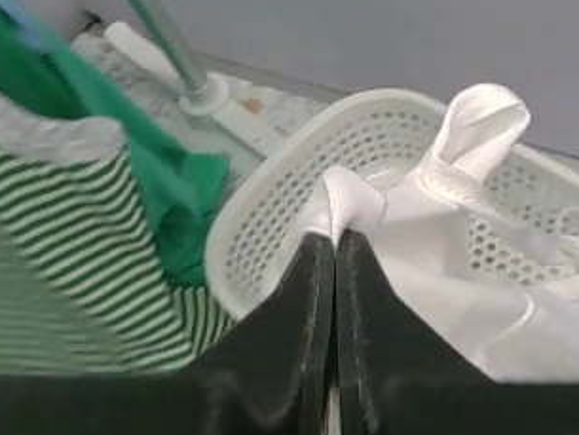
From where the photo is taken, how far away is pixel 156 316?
49.9 centimetres

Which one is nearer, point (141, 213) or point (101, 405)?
point (101, 405)

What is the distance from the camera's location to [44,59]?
1.382 ft

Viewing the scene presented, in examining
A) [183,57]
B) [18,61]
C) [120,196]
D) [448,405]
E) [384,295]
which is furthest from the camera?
[183,57]

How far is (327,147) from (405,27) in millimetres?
129

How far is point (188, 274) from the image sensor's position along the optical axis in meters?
0.622

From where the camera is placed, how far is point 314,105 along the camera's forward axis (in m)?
0.770

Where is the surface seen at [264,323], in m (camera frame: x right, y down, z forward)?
(-0.003, 0.013, 0.097)

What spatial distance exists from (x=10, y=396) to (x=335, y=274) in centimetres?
8.5

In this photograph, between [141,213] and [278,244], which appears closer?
[141,213]

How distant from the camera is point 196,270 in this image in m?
0.621

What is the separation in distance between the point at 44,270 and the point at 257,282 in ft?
0.748

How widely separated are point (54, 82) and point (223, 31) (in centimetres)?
40.6

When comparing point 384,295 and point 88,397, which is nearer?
point 88,397

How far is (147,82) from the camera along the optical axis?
0.836 metres

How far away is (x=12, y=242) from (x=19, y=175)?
4.7cm

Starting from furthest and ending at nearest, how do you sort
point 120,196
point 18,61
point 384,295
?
point 120,196 → point 18,61 → point 384,295

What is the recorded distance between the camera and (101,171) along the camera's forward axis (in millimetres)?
434

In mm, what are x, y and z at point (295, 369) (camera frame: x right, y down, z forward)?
(1, 16, 82)

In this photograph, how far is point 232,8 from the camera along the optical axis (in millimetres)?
770

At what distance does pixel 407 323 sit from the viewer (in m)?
0.096

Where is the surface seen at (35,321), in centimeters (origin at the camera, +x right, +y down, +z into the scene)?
(-17.8, 7.2, 54.7)

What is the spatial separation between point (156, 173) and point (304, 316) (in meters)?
0.465
